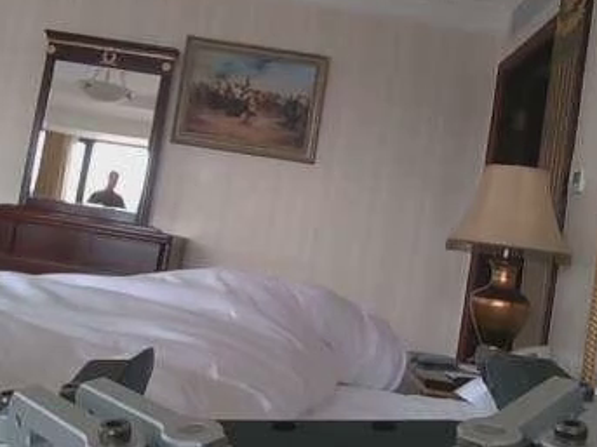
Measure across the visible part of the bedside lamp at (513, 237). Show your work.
Actual size ≈ 59.0 cm
Edges: (472, 320), (546, 173)
Apparent size = √((546 − 472)² + (320 − 173)²) = 165 px
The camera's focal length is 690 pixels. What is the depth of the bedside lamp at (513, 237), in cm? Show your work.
Depth = focal length × actual size ÷ apparent size = 690 × 59.0 ÷ 165 = 246.7 cm
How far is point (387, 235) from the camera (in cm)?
375.4
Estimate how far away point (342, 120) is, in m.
3.795
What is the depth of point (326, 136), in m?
3.789
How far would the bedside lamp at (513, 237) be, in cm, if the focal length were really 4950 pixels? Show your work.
Depth = focal length × actual size ÷ apparent size = 4950 × 59.0 ÷ 165 = 1770.0 cm
